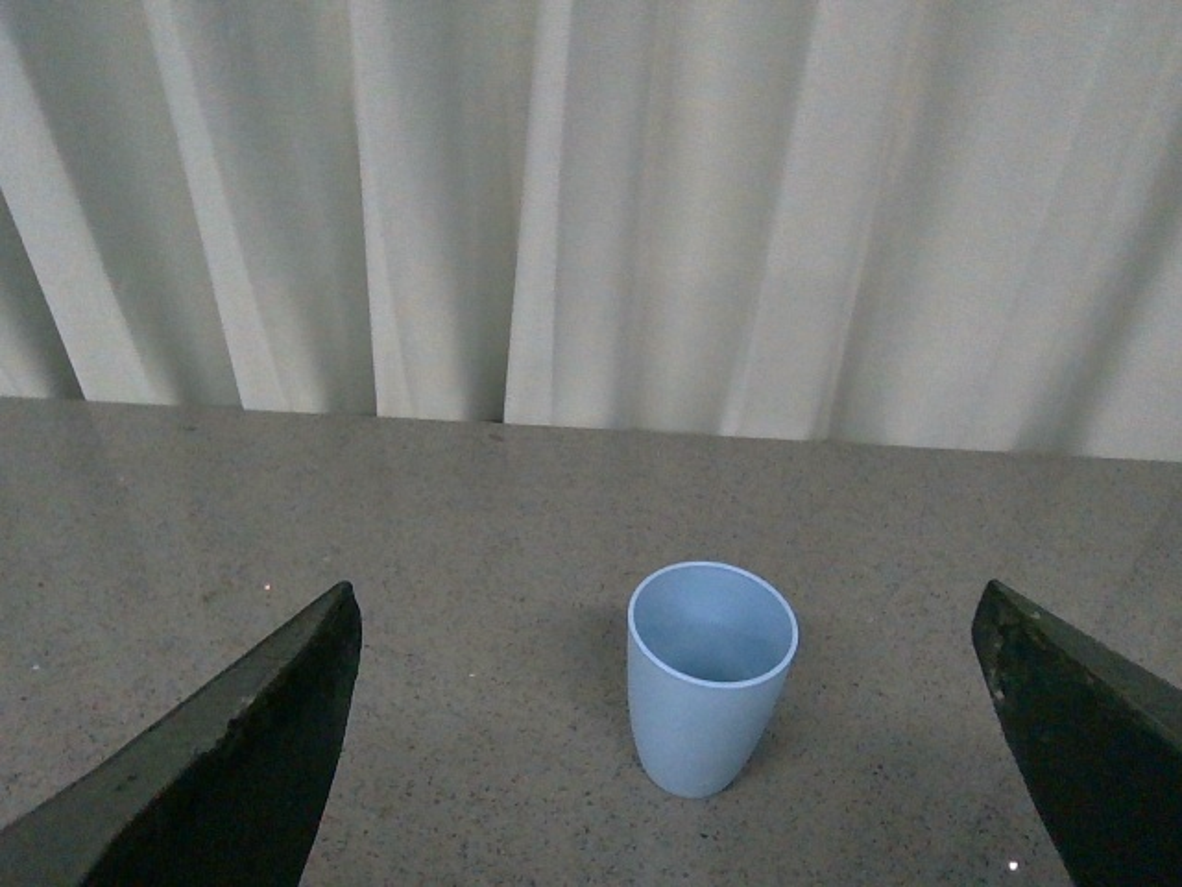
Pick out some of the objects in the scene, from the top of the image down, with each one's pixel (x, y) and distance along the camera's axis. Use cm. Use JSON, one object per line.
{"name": "white curtain", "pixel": [915, 222], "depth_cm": 59.4}
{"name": "light blue cup", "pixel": [711, 647], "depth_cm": 39.9}

